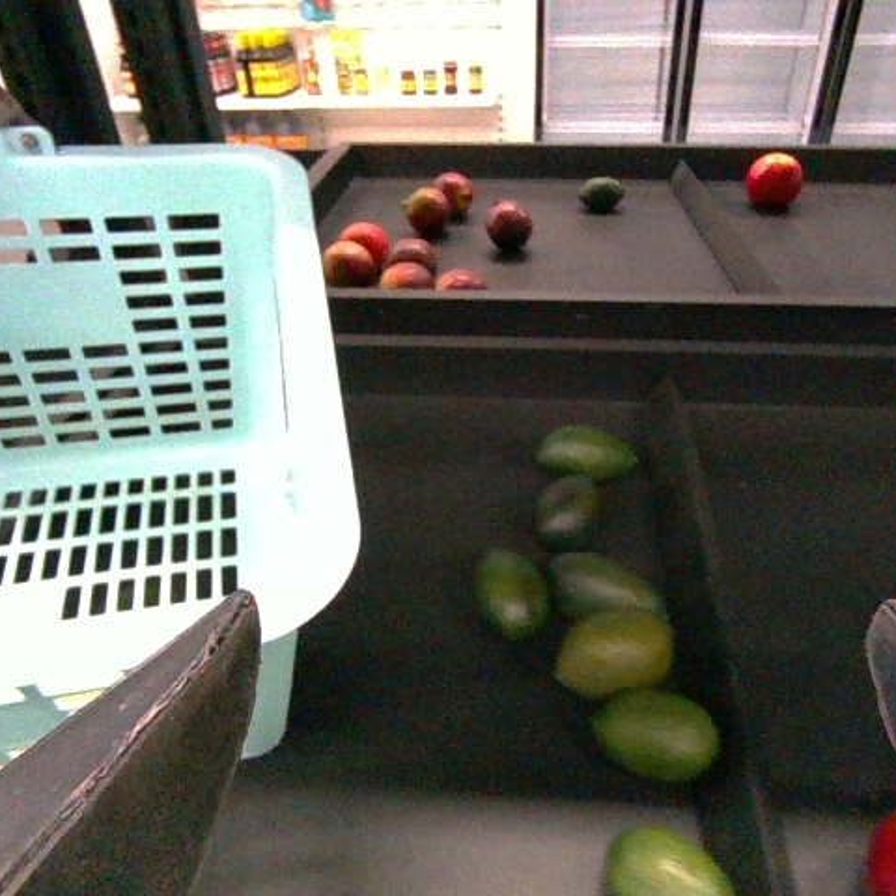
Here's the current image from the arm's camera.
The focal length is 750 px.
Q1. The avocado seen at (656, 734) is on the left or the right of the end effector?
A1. right

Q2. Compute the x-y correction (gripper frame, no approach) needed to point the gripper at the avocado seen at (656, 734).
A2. Right 8.8cm, then down 31.7cm.

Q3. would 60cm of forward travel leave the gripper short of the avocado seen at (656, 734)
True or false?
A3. False.

